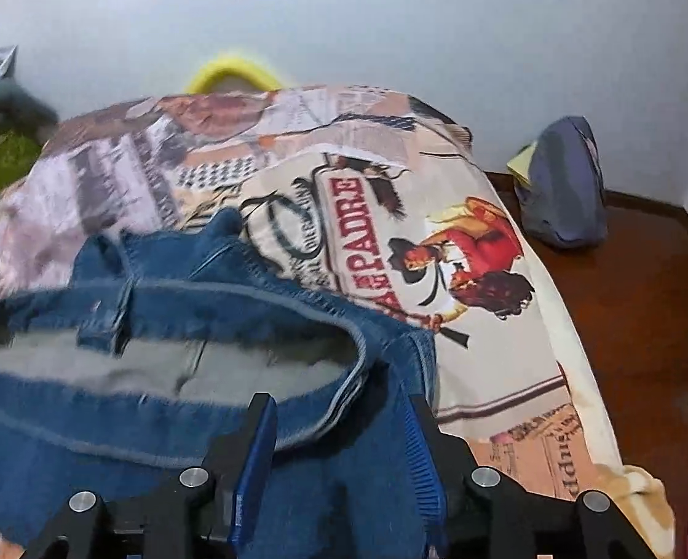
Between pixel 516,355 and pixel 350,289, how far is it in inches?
6.4 in.
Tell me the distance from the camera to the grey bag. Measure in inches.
43.1 in.
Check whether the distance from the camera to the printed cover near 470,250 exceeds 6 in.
Yes.
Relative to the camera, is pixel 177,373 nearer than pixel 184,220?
Yes.
